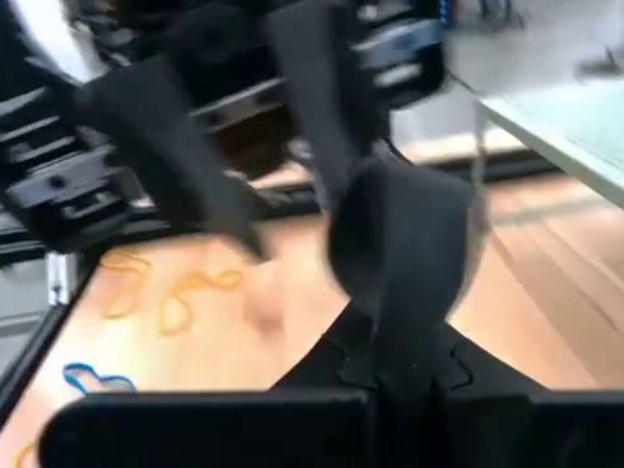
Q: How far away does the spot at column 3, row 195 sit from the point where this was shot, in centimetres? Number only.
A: 15.5
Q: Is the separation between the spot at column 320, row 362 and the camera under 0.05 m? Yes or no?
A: no
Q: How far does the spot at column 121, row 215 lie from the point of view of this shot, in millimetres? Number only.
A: 178
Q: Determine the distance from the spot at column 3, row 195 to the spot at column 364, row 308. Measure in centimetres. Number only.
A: 14.1
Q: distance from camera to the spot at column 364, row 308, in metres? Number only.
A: 0.083
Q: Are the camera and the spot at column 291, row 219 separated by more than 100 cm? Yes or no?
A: no
